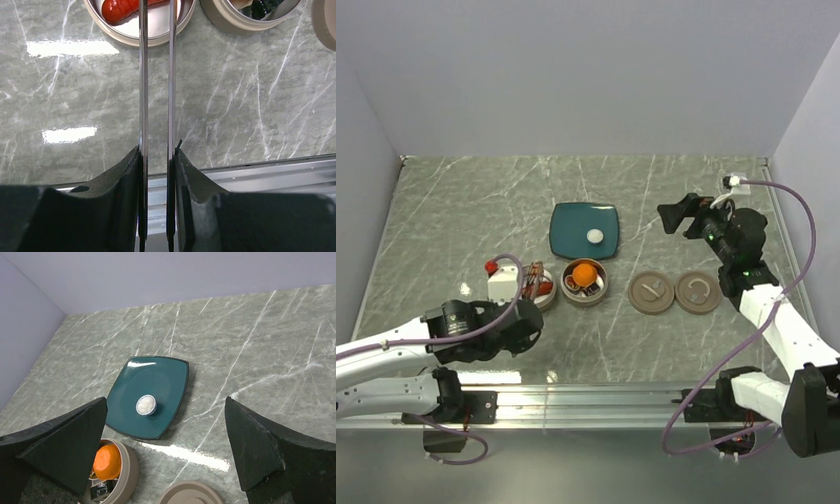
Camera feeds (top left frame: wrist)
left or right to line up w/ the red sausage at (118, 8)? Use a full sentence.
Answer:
From the hand's current position, the red sausage at (118, 8) is to the left.
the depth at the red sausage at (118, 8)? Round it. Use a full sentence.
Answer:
Measured from the camera, the red sausage at (118, 8) is 8 inches away.
